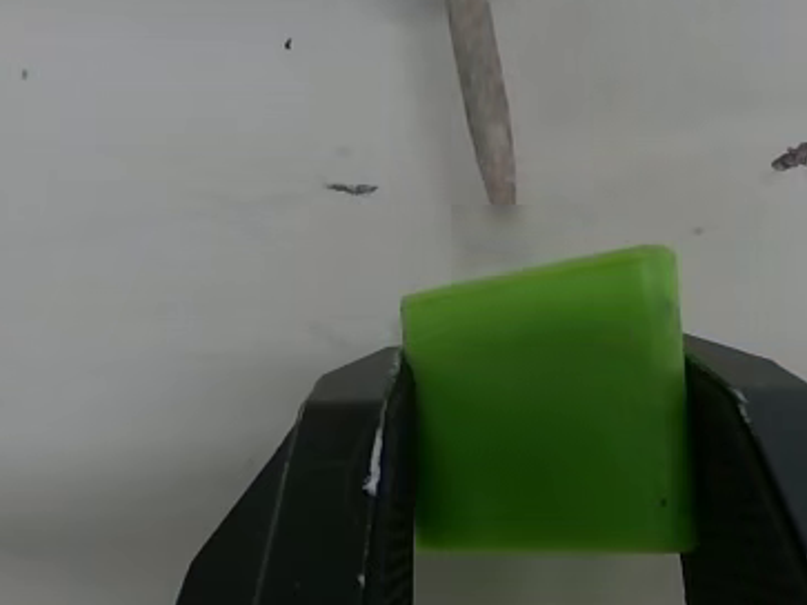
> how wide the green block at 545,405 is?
2.6 cm
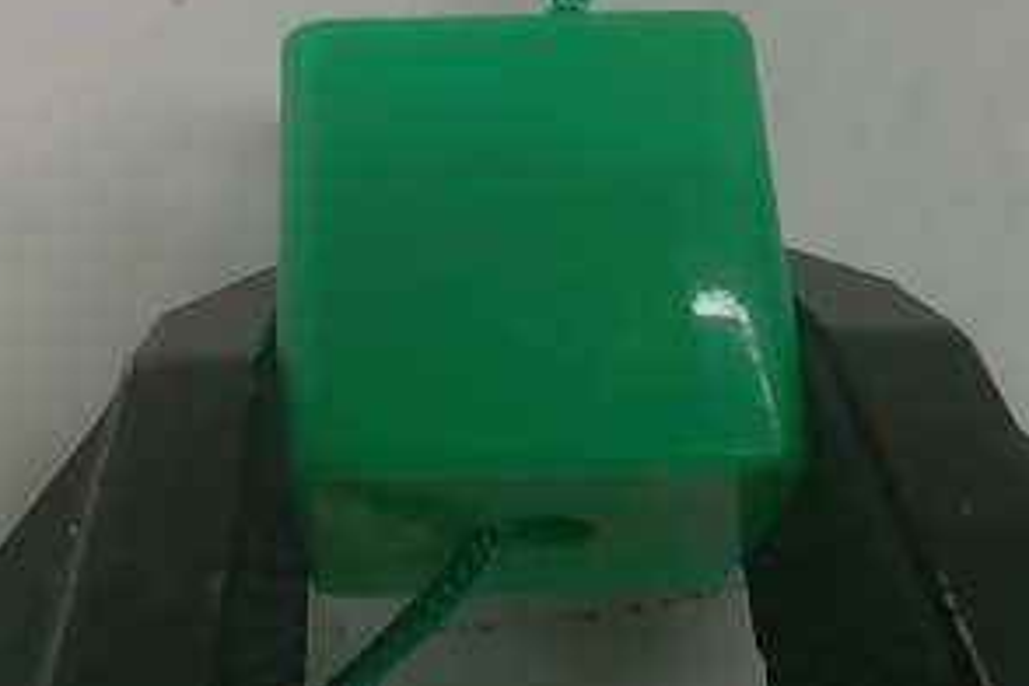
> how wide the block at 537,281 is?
2.8 cm
